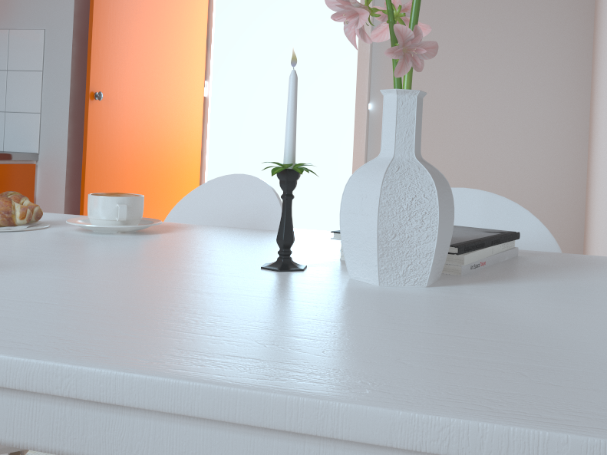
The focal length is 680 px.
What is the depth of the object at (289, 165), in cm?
91.2
